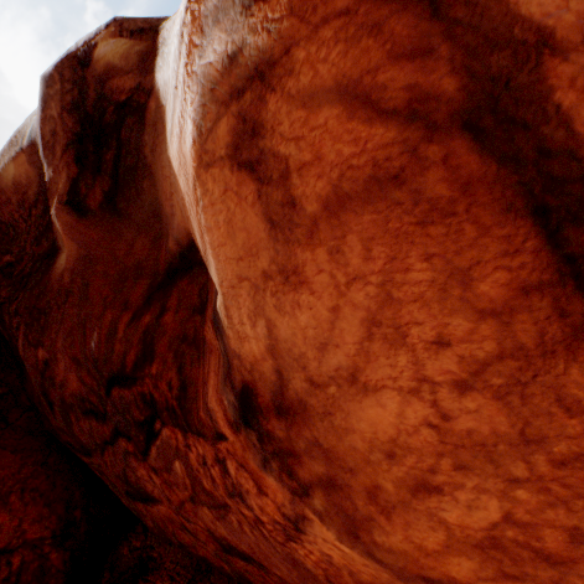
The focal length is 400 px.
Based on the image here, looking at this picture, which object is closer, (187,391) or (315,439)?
(315,439)

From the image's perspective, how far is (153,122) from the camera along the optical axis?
583 cm

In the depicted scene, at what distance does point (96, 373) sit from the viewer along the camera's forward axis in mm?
6521

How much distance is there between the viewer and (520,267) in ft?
8.22

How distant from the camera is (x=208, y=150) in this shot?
368 cm

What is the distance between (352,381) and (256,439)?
1650mm

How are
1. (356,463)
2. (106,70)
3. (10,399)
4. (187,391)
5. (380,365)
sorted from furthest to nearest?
(10,399) → (106,70) → (187,391) → (356,463) → (380,365)

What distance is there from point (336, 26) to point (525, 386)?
2.84m

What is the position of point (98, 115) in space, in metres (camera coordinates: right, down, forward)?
(-3.33, -3.00, 6.78)

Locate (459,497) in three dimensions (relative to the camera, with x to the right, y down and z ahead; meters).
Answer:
(1.31, 1.63, 3.13)

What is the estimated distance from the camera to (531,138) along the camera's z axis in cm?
249

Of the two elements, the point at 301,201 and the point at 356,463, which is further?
the point at 356,463

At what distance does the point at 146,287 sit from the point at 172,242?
1.02 meters

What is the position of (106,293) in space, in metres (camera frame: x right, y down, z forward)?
(-3.05, 0.03, 6.31)

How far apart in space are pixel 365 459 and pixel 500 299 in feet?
5.90

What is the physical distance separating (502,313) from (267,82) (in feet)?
8.14

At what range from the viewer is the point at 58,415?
28.4 ft

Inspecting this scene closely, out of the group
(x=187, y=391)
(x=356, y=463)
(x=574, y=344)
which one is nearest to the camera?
(x=574, y=344)

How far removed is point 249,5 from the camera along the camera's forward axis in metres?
3.52

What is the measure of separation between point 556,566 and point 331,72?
410 centimetres

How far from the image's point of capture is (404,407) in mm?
3101

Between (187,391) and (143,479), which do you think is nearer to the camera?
(187,391)

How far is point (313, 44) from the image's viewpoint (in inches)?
122
